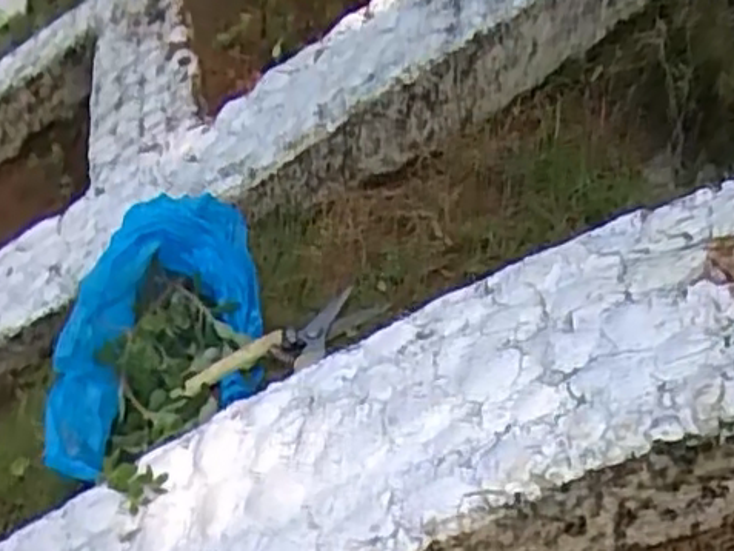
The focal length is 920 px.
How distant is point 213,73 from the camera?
1.05 meters

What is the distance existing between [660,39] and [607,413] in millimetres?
456

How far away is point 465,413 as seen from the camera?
491mm

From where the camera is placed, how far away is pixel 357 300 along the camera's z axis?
0.76 m

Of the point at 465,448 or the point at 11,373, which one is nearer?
the point at 465,448

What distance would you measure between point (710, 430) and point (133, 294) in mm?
463

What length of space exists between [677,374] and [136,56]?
2.809 ft

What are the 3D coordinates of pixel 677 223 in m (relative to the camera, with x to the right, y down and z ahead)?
(0.172, -0.029, 0.509)

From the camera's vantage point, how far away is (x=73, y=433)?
66.3 cm

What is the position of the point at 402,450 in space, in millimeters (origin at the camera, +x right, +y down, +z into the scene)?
(19, 93, 493)

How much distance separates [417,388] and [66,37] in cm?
107.6

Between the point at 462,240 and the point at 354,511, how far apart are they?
32.2 centimetres

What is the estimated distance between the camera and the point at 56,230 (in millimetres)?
936

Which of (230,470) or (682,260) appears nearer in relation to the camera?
(682,260)

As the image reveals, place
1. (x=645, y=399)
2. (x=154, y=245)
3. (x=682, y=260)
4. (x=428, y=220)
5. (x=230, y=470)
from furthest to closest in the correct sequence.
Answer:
(x=428, y=220) > (x=154, y=245) > (x=230, y=470) > (x=682, y=260) > (x=645, y=399)

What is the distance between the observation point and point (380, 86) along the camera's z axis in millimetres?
789

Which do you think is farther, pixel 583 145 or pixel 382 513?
pixel 583 145

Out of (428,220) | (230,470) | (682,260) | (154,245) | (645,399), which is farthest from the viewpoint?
(428,220)

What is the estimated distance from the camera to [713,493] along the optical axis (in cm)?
45.0

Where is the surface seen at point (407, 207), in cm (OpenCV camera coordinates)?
(3.5, -6.0, 80.5)

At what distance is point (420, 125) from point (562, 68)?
136mm

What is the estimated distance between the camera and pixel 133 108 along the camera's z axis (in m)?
1.04

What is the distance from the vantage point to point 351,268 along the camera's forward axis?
808 mm
